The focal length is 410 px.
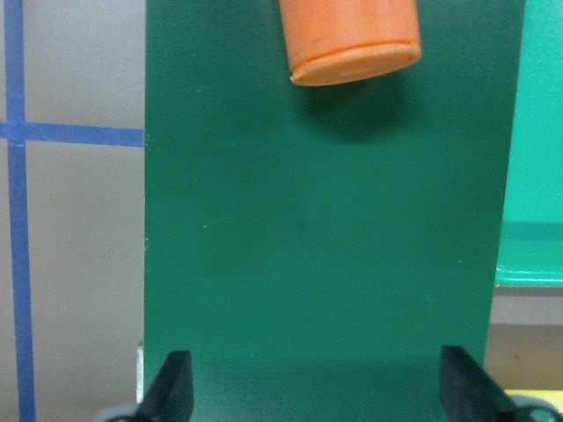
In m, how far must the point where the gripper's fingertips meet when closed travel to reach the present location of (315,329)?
0.017

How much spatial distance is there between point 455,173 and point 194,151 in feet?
0.349

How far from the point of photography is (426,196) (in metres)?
0.169

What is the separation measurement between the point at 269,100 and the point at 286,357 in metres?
0.109

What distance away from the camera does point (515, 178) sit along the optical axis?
240 millimetres

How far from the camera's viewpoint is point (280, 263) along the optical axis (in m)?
0.171

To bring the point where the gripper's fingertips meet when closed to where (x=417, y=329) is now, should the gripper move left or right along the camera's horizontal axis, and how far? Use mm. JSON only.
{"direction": "right", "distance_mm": 46}

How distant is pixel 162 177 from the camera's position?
164 mm

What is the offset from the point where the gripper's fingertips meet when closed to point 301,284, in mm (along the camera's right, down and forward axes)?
(-4, -27, 13)

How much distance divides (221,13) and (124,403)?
0.755 feet

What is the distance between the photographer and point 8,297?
24.3 centimetres

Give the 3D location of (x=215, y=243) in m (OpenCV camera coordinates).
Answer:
(-0.028, 0.013, 0.169)

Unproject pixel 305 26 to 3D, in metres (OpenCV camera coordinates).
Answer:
(0.007, -0.060, 0.132)

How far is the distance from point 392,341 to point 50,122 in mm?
214

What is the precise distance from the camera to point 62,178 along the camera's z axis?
0.234 meters

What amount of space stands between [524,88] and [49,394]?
33.7 centimetres

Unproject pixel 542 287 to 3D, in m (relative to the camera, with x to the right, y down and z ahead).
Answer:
(0.161, 0.048, 0.253)

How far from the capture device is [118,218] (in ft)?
0.781

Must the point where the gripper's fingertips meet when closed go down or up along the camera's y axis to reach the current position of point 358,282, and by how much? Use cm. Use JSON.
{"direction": "up", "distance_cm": 2.7}

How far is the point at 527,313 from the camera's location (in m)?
0.255

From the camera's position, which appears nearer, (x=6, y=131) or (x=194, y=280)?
(x=194, y=280)

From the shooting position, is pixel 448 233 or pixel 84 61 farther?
pixel 84 61

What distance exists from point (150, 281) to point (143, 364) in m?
0.037

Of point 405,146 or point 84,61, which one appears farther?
point 84,61

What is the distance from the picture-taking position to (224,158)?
165mm
